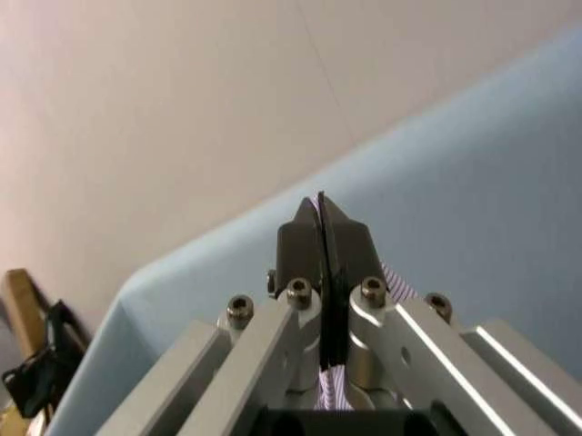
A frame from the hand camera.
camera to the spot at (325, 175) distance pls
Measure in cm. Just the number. 61.8
